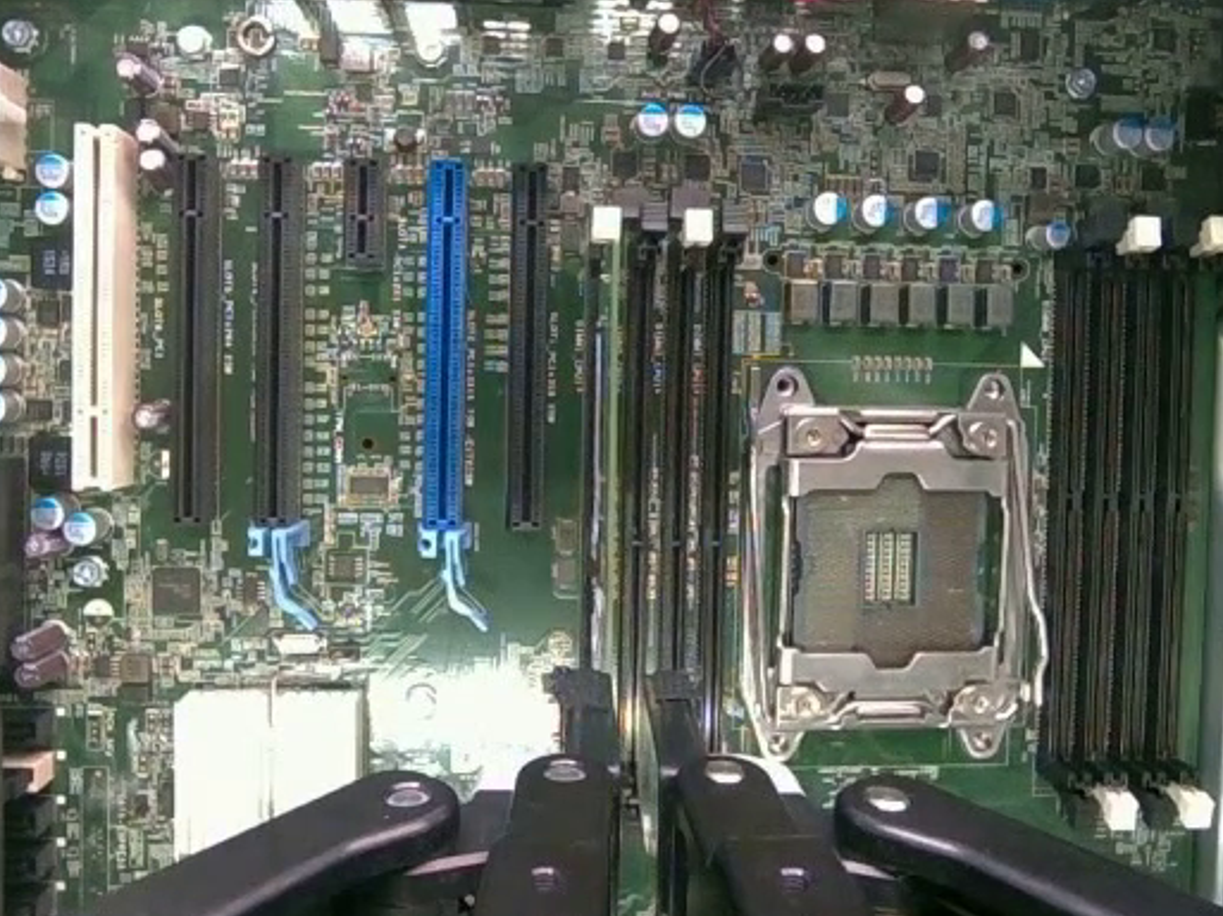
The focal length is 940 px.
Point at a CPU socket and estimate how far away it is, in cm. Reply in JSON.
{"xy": [888, 547], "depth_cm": 24.5}
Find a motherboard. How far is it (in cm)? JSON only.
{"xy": [618, 337], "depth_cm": 23.9}
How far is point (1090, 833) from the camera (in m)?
0.254
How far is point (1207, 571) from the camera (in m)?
0.254
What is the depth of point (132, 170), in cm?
22.6
